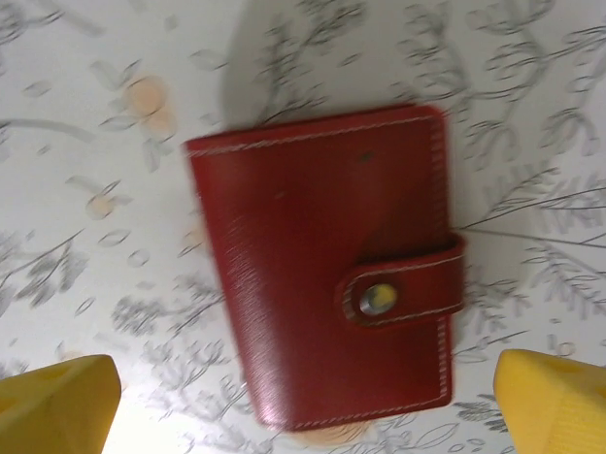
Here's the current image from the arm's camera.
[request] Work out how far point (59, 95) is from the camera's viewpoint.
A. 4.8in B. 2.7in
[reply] A.
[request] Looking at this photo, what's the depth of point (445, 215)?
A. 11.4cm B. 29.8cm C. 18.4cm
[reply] A.
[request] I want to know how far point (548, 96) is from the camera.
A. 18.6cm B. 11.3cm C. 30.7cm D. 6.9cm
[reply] B.
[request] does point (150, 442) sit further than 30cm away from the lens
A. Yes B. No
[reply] B.
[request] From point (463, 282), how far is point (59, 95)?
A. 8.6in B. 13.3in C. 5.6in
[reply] C.
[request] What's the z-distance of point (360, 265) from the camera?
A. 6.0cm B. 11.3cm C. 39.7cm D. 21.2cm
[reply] B.
